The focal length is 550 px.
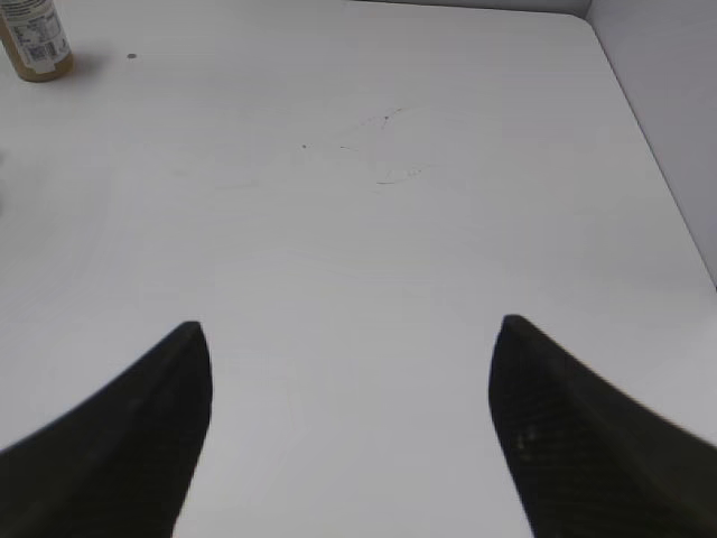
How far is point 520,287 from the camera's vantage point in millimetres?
392

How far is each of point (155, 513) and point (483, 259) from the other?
1.120 ft

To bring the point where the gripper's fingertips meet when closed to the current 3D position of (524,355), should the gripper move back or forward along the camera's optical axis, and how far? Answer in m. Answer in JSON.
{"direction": "back", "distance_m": 0.019}

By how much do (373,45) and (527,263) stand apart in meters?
0.302

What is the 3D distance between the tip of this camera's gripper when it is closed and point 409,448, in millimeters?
218

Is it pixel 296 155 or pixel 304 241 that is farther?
pixel 296 155

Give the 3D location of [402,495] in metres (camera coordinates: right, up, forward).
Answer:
(0.023, -0.135, 0.301)

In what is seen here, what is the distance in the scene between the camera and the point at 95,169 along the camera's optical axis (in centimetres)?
44.1

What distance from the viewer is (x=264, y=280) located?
383 millimetres

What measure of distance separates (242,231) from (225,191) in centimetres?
4.5

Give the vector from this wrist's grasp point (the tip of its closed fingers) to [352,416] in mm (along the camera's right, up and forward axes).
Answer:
(-4, -74, 206)

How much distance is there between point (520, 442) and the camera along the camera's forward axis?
10.6 cm

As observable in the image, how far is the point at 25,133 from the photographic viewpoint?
462 millimetres

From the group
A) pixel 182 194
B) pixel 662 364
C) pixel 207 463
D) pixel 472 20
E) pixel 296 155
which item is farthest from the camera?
pixel 472 20

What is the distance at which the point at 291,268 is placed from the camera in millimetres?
391

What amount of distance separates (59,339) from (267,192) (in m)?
0.176

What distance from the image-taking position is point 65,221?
1.331 feet

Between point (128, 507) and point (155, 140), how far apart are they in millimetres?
431

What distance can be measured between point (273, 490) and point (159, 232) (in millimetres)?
204

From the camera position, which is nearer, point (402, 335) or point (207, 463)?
point (207, 463)

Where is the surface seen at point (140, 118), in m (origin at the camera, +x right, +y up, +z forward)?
(-0.193, 0.114, 0.483)

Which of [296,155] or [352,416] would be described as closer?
[352,416]

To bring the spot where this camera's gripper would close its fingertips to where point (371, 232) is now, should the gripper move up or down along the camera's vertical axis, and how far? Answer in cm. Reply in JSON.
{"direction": "up", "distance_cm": 3.7}

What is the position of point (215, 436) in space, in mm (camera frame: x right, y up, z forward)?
(-83, -107, 315)

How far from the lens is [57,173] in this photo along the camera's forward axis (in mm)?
436

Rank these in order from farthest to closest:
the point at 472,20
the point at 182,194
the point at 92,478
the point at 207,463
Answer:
the point at 472,20 → the point at 182,194 → the point at 207,463 → the point at 92,478

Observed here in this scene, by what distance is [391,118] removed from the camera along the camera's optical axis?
50.3cm
